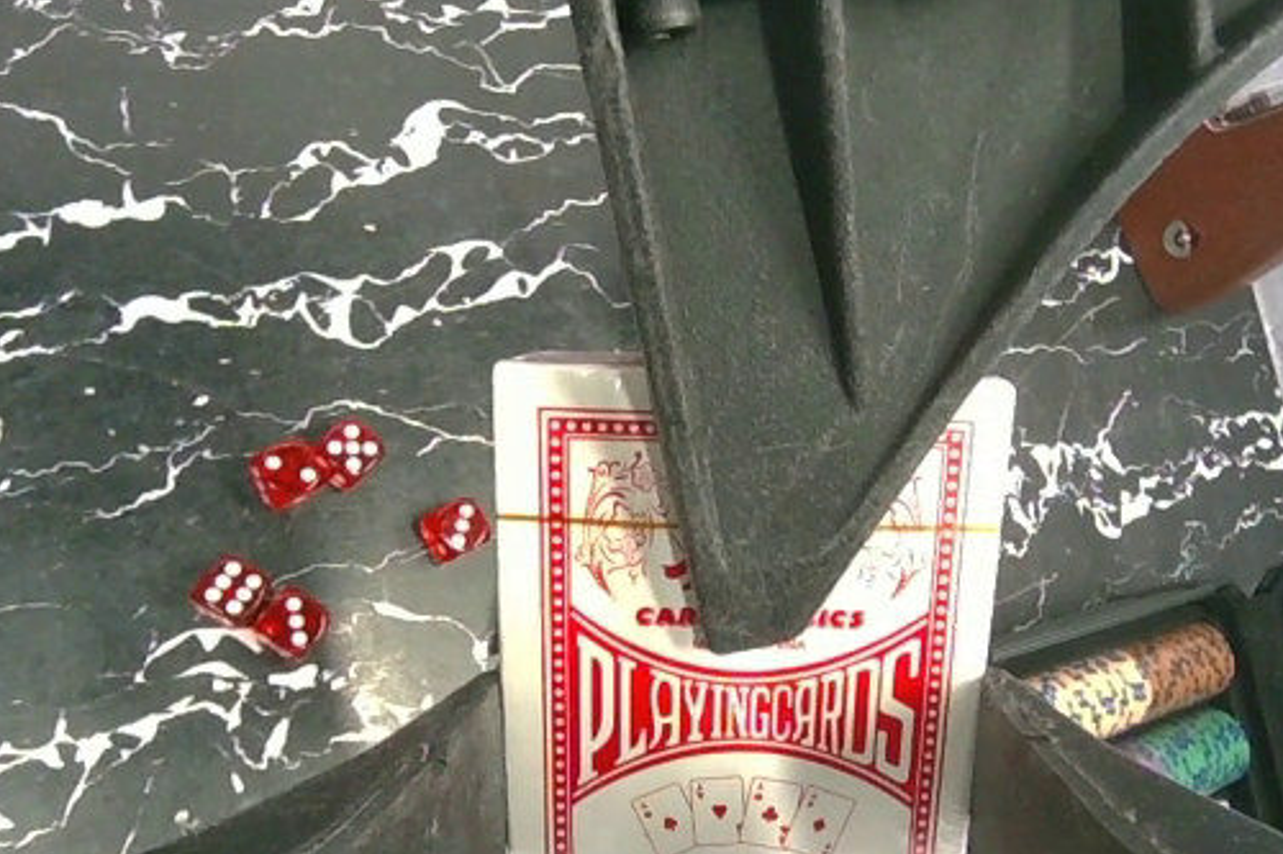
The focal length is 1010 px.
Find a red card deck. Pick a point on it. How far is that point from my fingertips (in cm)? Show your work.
Where the fingertips would meet: at (743, 693), depth ≈ 14.9 cm
Red card deck: at (732, 819), depth ≈ 13.8 cm
Forward = object depth - fingertip depth = 13.8 - 14.9 = -1.1 cm
Right of the fingertips ≈ -0.1 cm
Down from the fingertips ≈ 1.6 cm
Straight-line distance = √(forward² + right² + down²) = √((-1.1)² + (-0.1)² + 1.6²) = 1.9 cm
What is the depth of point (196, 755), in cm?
30.3
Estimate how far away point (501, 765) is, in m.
0.132
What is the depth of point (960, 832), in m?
0.142
